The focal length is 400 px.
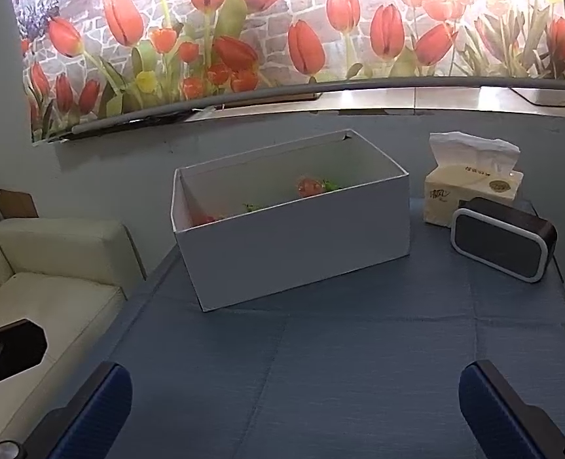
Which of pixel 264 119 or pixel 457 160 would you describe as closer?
pixel 457 160

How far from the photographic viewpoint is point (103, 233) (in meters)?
1.009

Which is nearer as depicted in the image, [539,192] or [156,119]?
[539,192]

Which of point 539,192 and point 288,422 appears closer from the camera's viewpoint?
point 288,422

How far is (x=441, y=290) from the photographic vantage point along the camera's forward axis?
17.91 inches

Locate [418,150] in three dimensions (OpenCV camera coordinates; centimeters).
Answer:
(25.1, -14.9, 70.9)

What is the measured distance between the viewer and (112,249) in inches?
39.90

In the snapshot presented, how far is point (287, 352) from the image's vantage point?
418 millimetres

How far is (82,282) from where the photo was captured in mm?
1078

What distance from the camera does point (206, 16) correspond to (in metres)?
0.661

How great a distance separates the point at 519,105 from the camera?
0.639 m

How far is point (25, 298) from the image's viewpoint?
3.445ft

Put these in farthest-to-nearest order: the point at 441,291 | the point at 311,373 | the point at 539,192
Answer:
the point at 539,192, the point at 441,291, the point at 311,373

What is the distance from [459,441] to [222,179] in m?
0.496

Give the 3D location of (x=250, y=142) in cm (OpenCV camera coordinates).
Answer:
(-6.6, -17.9, 81.6)

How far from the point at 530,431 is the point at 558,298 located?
1.420 ft

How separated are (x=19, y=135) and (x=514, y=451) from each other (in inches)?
52.55

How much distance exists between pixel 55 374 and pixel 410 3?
3.496 ft

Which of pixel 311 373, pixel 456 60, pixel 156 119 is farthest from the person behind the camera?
pixel 156 119

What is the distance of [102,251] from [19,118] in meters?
0.499

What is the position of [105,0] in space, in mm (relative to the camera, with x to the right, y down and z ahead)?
(-362, -474, 673)

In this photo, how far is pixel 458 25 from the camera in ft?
1.870

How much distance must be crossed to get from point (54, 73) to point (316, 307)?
2.667 feet
